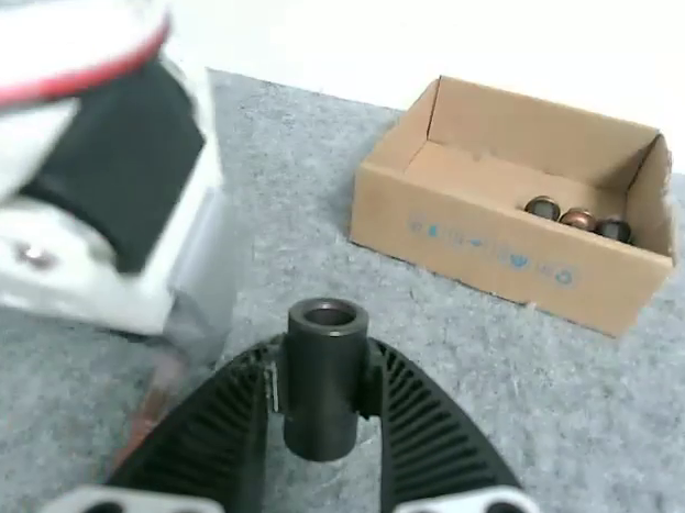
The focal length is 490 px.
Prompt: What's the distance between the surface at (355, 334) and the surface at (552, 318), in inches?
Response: approximately 7.1 inches

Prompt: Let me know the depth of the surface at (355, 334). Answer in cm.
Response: approximately 10.9 centimeters

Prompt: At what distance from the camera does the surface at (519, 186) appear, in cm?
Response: approximately 34.9 centimeters

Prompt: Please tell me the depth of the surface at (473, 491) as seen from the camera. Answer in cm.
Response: approximately 7.7 centimeters

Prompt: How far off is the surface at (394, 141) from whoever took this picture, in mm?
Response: approximately 301 millimeters

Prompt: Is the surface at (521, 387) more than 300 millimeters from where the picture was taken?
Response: nope

